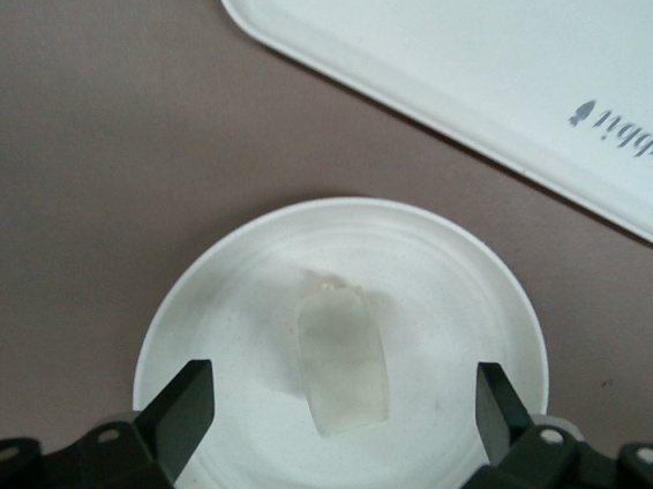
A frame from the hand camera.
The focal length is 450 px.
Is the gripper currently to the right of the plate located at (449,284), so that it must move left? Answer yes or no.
No
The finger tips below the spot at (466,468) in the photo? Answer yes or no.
No.
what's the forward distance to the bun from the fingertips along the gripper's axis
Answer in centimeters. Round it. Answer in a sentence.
To be level with the bun, the gripper must still advance 6 cm.
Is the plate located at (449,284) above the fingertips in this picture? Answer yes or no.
Yes.
